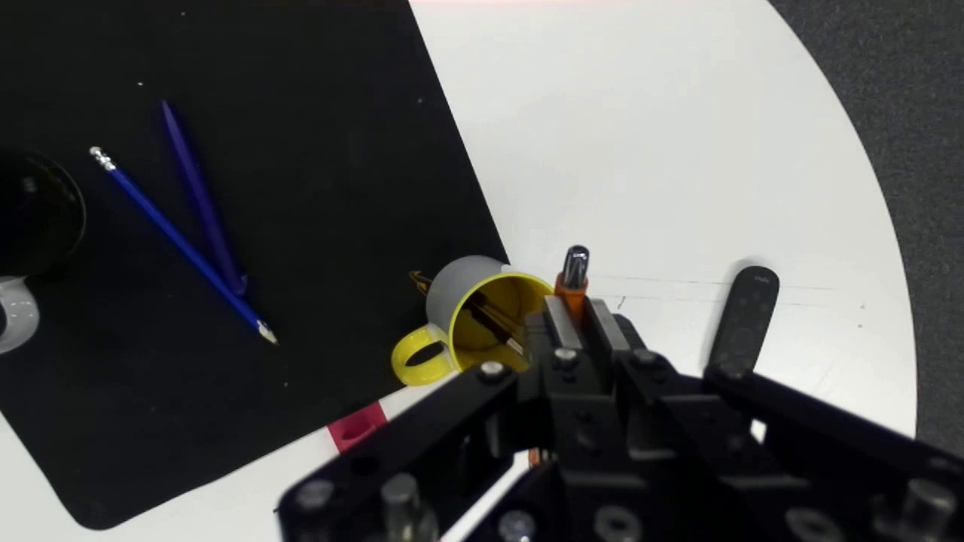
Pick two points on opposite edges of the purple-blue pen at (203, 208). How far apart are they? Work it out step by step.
Physical size ≈ 13.1 cm
Edges: (164, 117), (241, 295)
Apparent size = √((241 - 164)² + (295 - 117)²) = 194 px
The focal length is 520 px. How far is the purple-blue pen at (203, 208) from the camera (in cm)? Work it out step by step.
Depth = focal length × physical size / apparent size = 520 × 13.1 / 194 = 35.1 cm
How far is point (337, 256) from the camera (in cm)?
39.2
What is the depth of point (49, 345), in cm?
35.4
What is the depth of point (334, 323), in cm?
39.8
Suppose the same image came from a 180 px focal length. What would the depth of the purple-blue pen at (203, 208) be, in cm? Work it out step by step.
Depth = focal length × physical size / apparent size = 180 × 13.1 / 194 = 12.2 cm
